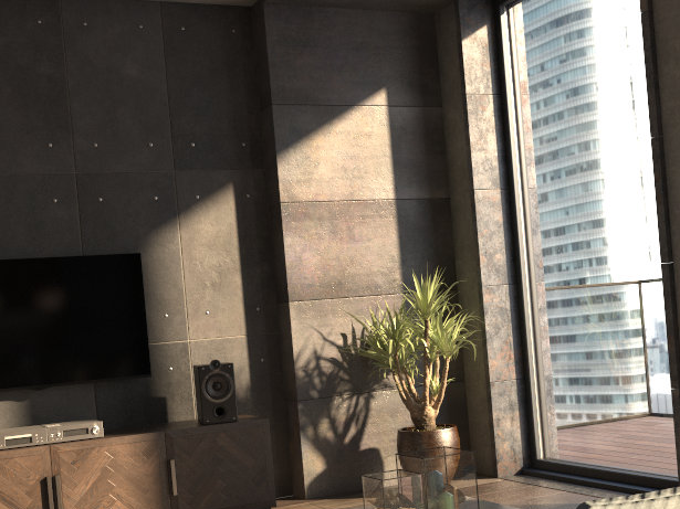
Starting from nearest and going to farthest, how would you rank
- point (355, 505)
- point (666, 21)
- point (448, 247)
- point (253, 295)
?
1. point (666, 21)
2. point (355, 505)
3. point (253, 295)
4. point (448, 247)

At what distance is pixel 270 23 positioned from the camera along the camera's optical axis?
6.02 metres

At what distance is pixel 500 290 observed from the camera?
20.2 feet

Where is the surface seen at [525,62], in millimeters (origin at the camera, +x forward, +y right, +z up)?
(6108, 1132, 1166)

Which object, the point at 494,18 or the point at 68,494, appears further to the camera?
the point at 494,18

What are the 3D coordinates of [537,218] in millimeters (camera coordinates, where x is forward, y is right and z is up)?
(6048, 1211, 218)

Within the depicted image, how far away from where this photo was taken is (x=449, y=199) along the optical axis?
21.1 ft

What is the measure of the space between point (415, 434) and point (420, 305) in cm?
77

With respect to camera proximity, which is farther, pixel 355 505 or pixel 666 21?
pixel 355 505

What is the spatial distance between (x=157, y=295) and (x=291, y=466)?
1.35m

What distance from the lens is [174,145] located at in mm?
5886

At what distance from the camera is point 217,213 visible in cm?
596

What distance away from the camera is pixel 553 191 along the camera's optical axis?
19.4ft

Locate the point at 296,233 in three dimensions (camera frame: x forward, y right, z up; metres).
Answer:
(5.95, -0.26, 0.12)

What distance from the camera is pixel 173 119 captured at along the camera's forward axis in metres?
5.90

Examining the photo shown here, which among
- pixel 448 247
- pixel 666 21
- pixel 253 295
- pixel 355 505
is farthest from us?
pixel 448 247

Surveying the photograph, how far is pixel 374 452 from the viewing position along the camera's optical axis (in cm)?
603

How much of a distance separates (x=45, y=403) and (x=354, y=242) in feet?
6.86

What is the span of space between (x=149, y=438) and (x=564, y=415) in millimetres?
2487

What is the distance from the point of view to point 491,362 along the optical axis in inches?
239

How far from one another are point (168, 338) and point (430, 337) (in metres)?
1.54

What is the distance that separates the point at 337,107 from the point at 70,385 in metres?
2.35
